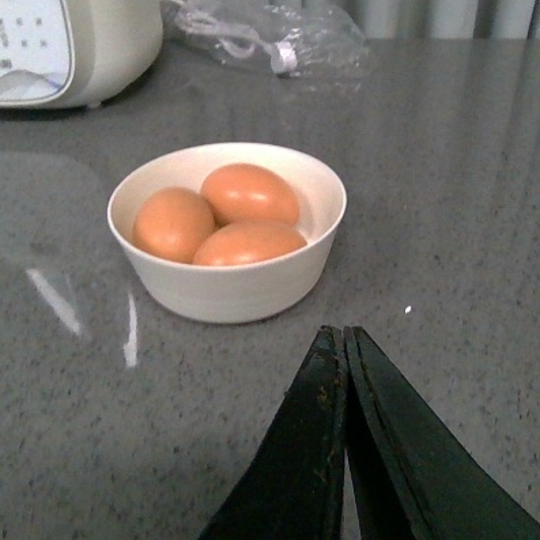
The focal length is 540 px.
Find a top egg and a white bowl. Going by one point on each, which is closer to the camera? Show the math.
Top egg: at (242, 192), depth ≈ 28.8 cm
White bowl: at (208, 294), depth ≈ 23.8 cm
Comparison: 23.8 < 28.8
Closer: white bowl
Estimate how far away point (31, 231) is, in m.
0.331
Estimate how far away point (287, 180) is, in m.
0.309
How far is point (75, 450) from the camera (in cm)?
20.7
